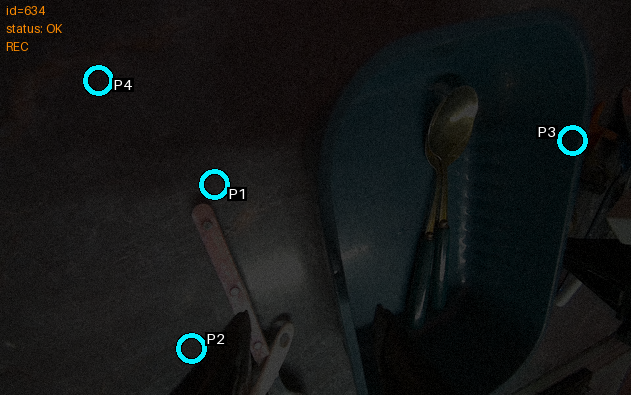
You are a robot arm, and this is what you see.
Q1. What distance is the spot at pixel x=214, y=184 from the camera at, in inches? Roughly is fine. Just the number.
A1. 5

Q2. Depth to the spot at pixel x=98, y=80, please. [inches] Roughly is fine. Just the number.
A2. 4

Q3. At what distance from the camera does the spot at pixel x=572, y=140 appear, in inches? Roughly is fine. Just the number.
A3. 5

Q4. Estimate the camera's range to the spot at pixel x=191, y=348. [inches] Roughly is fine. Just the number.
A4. 6

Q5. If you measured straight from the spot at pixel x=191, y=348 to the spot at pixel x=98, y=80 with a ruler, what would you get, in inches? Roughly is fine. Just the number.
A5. 6

